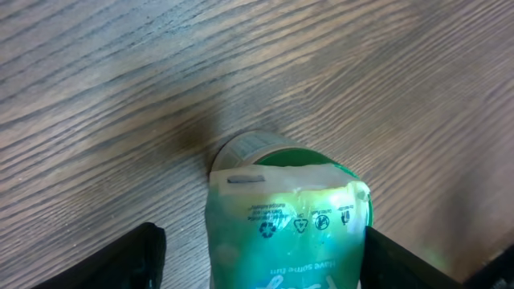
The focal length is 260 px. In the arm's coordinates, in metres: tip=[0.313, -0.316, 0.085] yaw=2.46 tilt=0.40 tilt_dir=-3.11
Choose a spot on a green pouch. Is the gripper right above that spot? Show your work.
Green pouch: pixel (290, 233)
Going straight down, the gripper lands at: (254, 237)
Gap right in the image ~ 0.004 m
Gap up in the image ~ 0.012 m
Image right, in the arm's axes = (cos(yaw), sin(yaw)) = (cos(2.46), sin(2.46)) = (-0.777, 0.630)
Image up, in the arm's axes = (-sin(yaw), cos(yaw)) = (-0.630, -0.777)
Move = gap right * image right + gap up * image up = 0.004 * (-0.777, 0.630) + 0.012 * (-0.630, -0.777) = (-0.011, -0.007) m
Target = tip + move = (0.313, -0.316) + (-0.011, -0.007) = (0.302, -0.323) m
Length of the move = sqrt((-0.011)**2 + (-0.007)**2) = 0.013 m
Lined up (within 0.02 m)? 0.013 < 0.02, so yes
